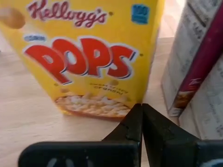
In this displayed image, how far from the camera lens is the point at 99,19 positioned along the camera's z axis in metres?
0.062

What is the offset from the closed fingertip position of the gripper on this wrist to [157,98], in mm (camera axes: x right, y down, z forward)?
(27, -3, 53)

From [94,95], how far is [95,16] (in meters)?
0.062

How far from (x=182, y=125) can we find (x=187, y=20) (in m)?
0.085

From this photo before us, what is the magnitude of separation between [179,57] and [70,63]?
72 millimetres

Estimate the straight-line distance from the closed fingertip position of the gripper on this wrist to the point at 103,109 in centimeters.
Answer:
3.7

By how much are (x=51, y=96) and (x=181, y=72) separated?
0.328 ft

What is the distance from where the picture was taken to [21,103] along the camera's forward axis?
166 mm

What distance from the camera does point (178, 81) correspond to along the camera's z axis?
106mm

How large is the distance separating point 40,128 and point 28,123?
13mm

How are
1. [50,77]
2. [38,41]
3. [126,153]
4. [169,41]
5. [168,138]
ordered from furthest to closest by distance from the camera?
[169,41]
[50,77]
[38,41]
[168,138]
[126,153]

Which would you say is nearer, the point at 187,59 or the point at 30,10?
the point at 30,10

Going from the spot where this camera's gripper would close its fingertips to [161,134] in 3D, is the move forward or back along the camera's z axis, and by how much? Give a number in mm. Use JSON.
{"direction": "back", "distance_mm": 46}

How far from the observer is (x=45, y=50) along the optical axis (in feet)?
0.271

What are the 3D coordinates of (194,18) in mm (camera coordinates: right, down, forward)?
(46, -36, 79)

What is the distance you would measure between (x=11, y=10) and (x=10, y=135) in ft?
0.393

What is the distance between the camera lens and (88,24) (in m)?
0.065

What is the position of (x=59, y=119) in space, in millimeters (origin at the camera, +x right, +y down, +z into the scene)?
(-50, 34, 152)

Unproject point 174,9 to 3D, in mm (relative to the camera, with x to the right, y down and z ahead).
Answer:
(161, -190, 369)

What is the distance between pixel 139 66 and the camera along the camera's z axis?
0.261 feet

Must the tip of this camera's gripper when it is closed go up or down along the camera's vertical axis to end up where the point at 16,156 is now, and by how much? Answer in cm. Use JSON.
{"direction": "down", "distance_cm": 4.2}

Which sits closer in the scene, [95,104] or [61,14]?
[61,14]

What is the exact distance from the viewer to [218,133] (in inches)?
2.92

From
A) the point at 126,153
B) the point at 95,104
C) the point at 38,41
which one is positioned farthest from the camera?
the point at 95,104

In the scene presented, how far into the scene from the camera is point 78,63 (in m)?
0.086

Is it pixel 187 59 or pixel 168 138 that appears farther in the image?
pixel 187 59

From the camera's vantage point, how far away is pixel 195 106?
0.326 ft
